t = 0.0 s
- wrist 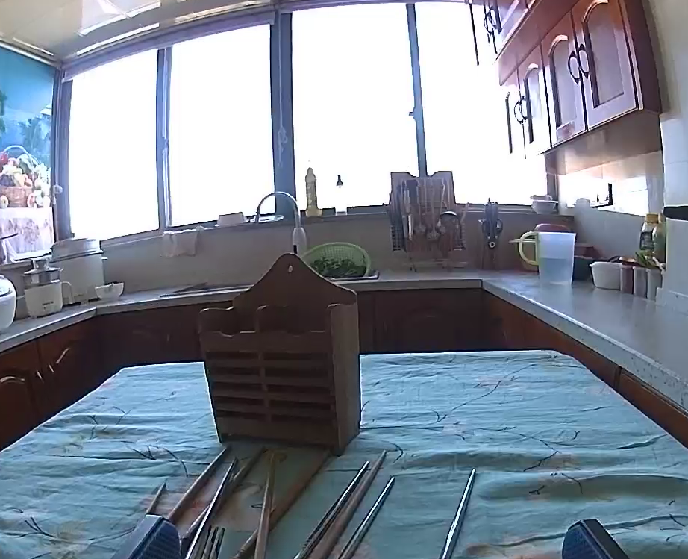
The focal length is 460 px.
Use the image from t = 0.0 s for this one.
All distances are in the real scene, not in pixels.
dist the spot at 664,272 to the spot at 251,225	1.653 meters
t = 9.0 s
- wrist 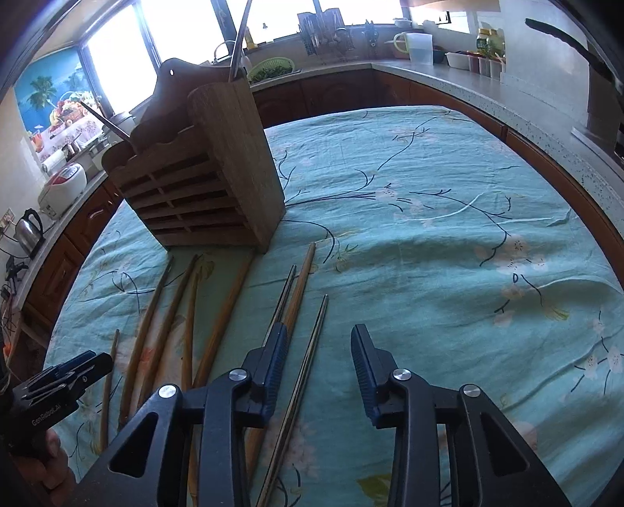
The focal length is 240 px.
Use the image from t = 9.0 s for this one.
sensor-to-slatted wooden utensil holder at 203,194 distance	0.158 meters
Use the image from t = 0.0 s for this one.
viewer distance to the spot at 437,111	2.142 meters
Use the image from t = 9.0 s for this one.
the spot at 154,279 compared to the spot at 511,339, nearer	the spot at 511,339
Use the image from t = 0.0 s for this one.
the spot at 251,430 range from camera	0.434 meters
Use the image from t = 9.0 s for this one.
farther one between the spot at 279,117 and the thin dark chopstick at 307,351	the spot at 279,117
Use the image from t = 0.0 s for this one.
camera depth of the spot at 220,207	2.269 meters
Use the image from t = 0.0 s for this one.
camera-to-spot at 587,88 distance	1.093 meters
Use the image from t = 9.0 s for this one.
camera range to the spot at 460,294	0.132 meters
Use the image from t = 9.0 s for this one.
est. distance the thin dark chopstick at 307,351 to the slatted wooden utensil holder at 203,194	0.132 meters
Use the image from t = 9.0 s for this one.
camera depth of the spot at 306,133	0.348 meters
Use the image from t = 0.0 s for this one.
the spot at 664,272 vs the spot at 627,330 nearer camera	the spot at 627,330
